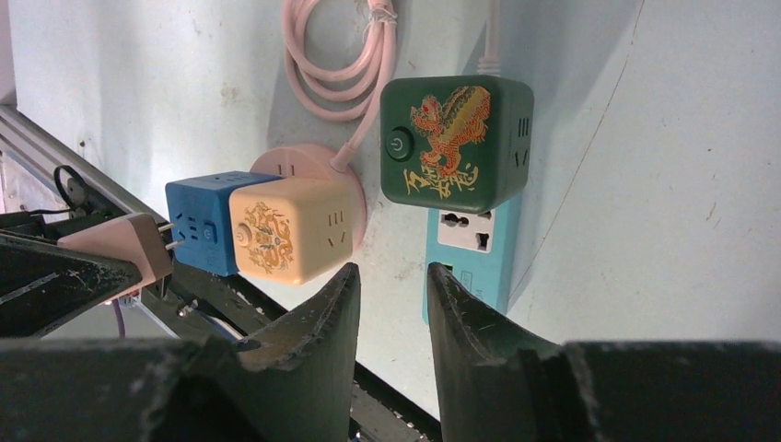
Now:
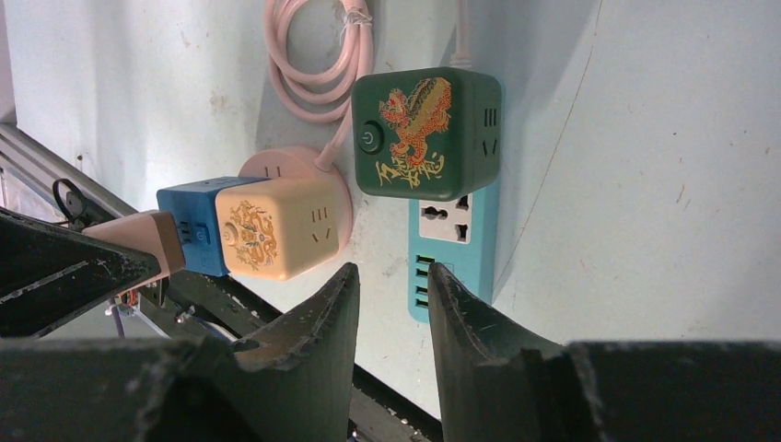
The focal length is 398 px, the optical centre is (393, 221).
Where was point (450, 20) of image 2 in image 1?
[479, 21]
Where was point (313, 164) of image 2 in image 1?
[329, 164]
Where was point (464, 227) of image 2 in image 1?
[485, 236]
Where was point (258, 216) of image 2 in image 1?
[274, 219]
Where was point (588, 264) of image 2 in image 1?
[610, 278]
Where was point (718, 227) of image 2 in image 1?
[749, 248]
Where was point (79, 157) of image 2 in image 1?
[82, 144]
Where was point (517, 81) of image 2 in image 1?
[546, 88]
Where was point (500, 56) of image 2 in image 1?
[530, 61]
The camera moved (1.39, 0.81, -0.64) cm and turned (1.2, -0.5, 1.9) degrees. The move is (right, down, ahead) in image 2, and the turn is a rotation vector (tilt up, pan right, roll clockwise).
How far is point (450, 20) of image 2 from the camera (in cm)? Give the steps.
In image 1: (479, 21)
Lens distortion: small
Without the rotation = (479, 21) rotated by (-1.2, 0.5, -1.9) degrees = (475, 28)
Disparity in x = 475 − 450 = 25 px
Pixels from centre = 475 − 393 = 82 px
Depth = (focal length × move right − pixels from centre × move ahead) / disparity = (398 × 1.39 − 82 × (-0.64)) / 25 = (553.22 − (-52.48)) / 25 = 605.7 / 25 = 24.2 cm
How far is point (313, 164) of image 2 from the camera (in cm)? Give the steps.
In image 1: (329, 164)
Lens distortion: small
Without the rotation = (329, 164) rotated by (-1.2, 0.5, -1.9) degrees = (331, 175)
Disparity in x = 331 − 313 = 18 px
Pixels from centre = 331 − 393 = -62 px
Depth = (focal length × move right − pixels from centre × move ahead) / disparity = (398 × 1.39 − (-62) × (-0.64)) / 18 = (553.22 − 39.68) / 18 = 513.54 / 18 = 28.5 cm
